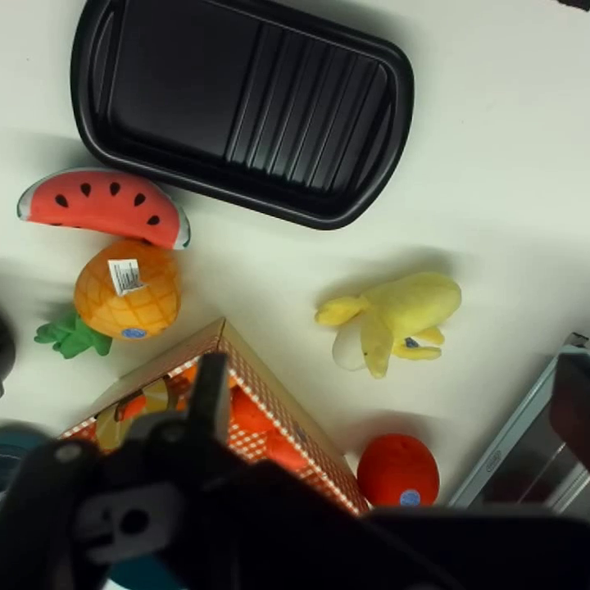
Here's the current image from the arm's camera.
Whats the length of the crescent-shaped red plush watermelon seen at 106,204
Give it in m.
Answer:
0.123 metres.
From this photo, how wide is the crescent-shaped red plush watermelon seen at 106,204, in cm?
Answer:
roughly 5.0 centimetres
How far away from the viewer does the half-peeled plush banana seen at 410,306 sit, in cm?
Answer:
The camera is 51.1 centimetres from the half-peeled plush banana seen at 410,306.
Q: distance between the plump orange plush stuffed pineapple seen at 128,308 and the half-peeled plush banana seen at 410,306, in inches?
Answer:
Roughly 9.2 inches in a straight line.
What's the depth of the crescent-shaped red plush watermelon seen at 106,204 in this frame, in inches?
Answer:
The depth is 18.8 inches.
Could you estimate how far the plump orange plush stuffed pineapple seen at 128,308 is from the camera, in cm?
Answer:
The camera is 47.4 centimetres from the plump orange plush stuffed pineapple seen at 128,308.
